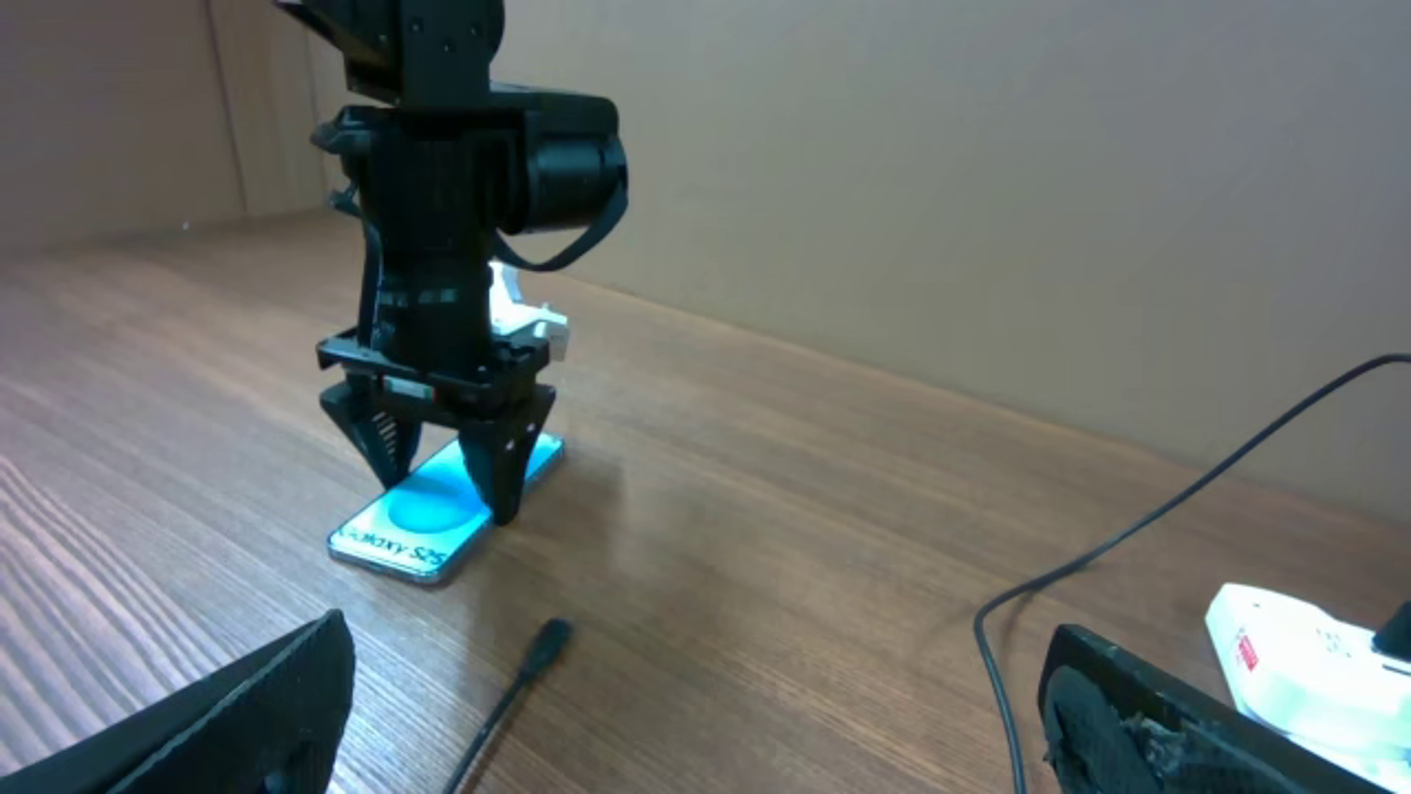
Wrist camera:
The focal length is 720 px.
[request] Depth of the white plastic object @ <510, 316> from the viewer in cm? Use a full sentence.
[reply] The distance between the lens and the white plastic object @ <510, 316> is 40.1 cm.
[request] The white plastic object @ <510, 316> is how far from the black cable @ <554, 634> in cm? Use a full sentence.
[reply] Measured point to point, the black cable @ <554, 634> and the white plastic object @ <510, 316> are 17.5 cm apart.
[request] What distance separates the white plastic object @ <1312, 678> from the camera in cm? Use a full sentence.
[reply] In this image, the depth of the white plastic object @ <1312, 678> is roughly 30.2 cm.
